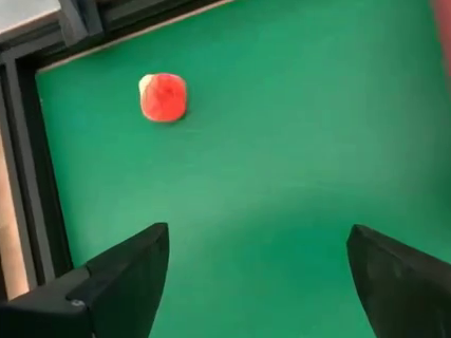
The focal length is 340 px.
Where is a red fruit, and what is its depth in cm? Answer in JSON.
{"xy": [163, 86], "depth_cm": 19.6}
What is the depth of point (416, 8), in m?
0.185
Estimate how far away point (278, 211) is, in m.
0.197
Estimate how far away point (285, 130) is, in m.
0.197
